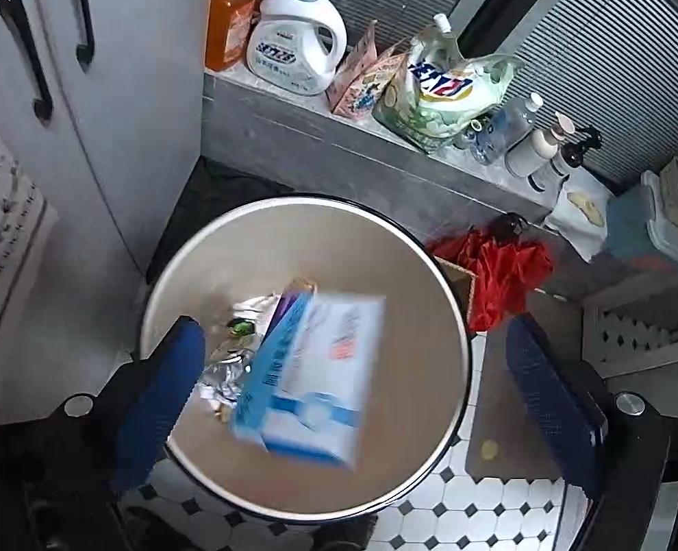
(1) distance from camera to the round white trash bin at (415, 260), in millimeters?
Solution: The camera is 333 mm from the round white trash bin at (415, 260).
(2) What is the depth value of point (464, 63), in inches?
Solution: Somewhere near 23.4 in.
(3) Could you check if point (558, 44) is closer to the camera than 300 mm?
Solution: no
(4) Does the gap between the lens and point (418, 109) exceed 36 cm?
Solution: yes
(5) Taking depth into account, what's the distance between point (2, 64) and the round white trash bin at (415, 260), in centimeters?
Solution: ~34.0 cm
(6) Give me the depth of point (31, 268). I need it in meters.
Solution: The camera is 0.293 m from point (31, 268).
